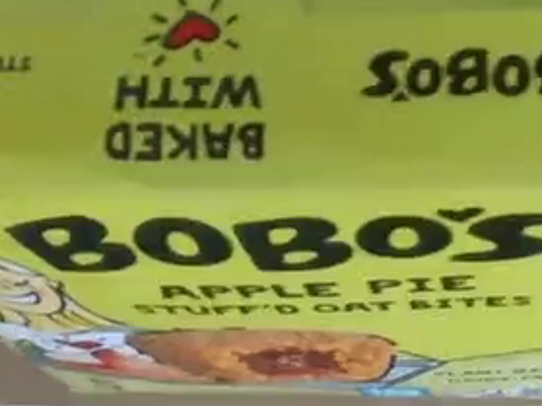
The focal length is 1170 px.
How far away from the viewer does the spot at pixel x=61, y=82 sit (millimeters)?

216 mm

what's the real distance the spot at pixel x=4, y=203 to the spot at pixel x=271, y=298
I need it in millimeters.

61 mm

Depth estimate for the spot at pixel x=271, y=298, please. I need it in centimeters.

24.8 cm

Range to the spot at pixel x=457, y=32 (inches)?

8.0 in

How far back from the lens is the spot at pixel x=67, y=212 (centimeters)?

21.6 cm

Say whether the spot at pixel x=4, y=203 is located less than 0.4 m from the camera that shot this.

Yes

